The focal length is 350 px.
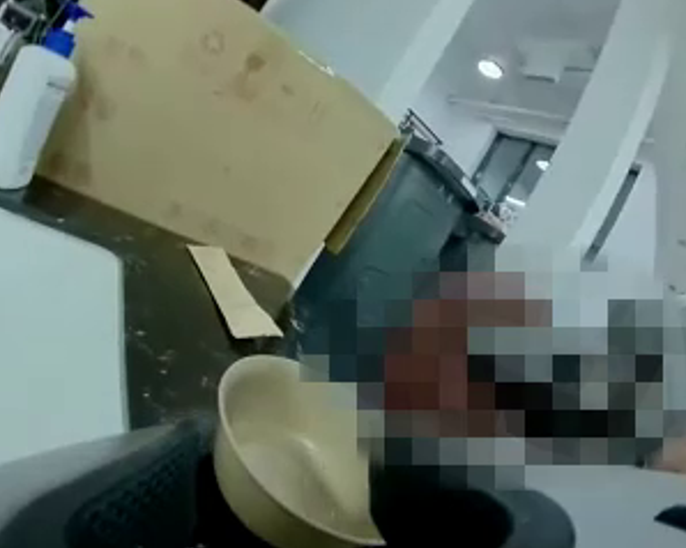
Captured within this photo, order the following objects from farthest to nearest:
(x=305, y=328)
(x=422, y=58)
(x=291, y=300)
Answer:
(x=422, y=58) > (x=291, y=300) > (x=305, y=328)

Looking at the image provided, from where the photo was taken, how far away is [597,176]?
118.3cm

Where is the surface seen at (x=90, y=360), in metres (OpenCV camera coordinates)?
(-0.151, 0.055, 0.175)

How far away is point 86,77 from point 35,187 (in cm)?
15.1

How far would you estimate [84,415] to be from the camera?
14.0 cm

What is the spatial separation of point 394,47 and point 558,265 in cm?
94.1

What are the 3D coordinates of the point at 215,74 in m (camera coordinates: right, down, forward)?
(-0.162, -0.265, 0.398)

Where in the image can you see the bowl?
[275, 463]

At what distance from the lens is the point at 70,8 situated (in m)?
0.22

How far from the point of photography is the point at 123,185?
1.348ft

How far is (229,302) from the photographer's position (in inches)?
13.45

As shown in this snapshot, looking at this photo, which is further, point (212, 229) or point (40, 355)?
point (212, 229)

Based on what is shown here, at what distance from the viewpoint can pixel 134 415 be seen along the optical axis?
0.528 ft

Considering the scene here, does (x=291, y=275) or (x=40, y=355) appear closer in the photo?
(x=40, y=355)

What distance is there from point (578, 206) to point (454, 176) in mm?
536

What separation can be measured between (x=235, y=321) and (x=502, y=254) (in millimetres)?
1296

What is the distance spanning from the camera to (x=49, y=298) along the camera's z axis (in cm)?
19.6

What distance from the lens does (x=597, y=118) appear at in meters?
1.22
